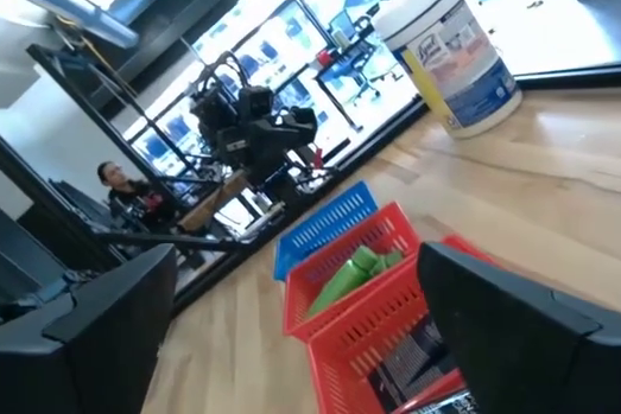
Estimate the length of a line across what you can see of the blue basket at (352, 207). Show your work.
Actual span ≈ 16.0 cm
Opposite edges: (276, 263), (369, 193)
Span in pixels = √((369 - 276)² + (263 - 193)²) = 116 px
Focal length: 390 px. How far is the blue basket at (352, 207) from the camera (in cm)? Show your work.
Depth = focal length × actual span / span in pixels = 390 × 16.0 / 116 = 53.8 cm
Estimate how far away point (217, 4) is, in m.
4.38
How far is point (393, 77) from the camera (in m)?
4.34
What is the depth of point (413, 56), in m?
0.51
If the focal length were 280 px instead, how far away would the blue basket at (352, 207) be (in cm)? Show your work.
Depth = focal length × actual span / span in pixels = 280 × 16.0 / 116 = 38.6 cm
